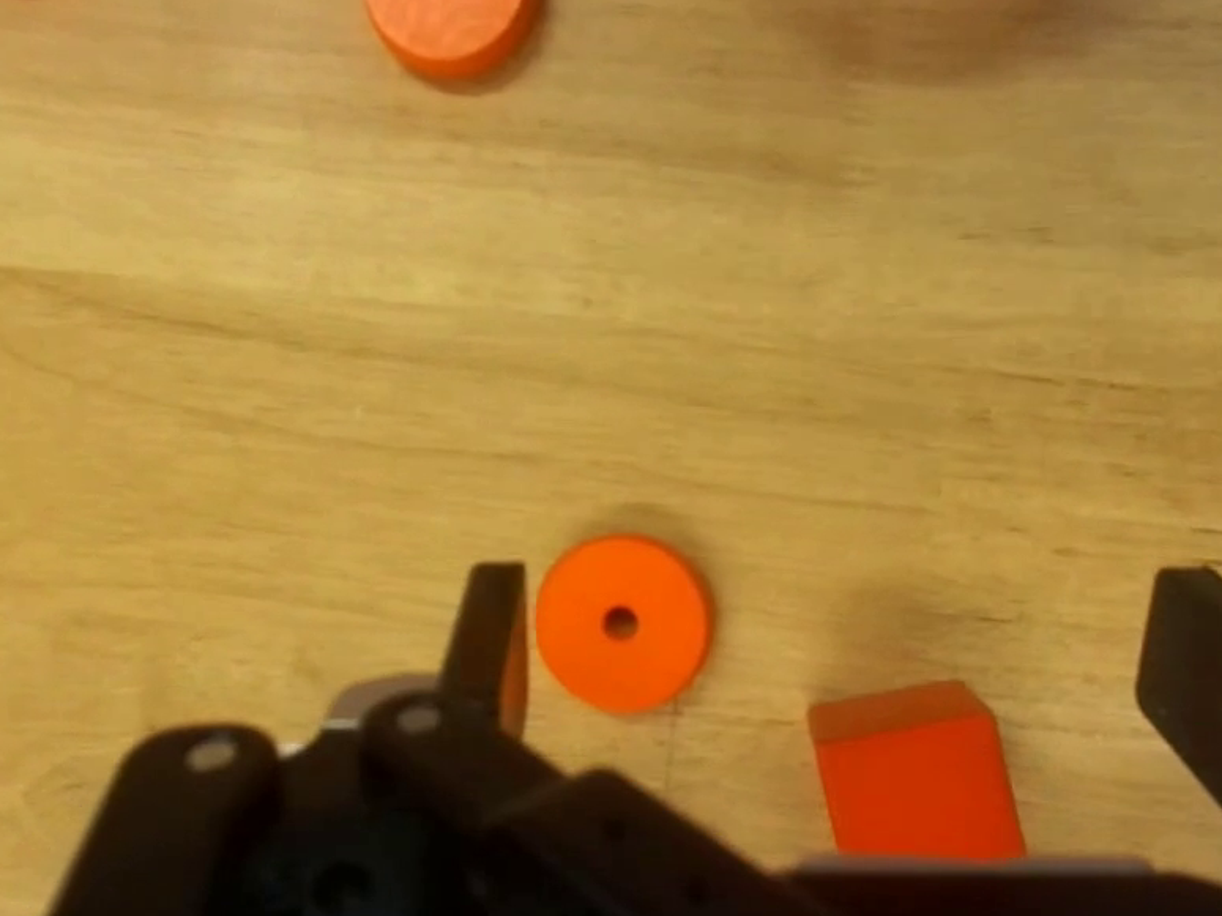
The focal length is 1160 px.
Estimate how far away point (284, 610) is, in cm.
25.8
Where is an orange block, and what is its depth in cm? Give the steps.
Position in the image: (909, 748)
Edge pixels: (826, 798), (1005, 764)
Apparent span = sqrt((1005 - 826)^2 + (798 - 764)^2) = 182 px
Real span ≈ 3.3 cm
Depth = focal length * real span / apparent span = 1160 * 3.3 / 182 = 21.0 cm
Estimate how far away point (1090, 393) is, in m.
0.238
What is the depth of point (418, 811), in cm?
10.6
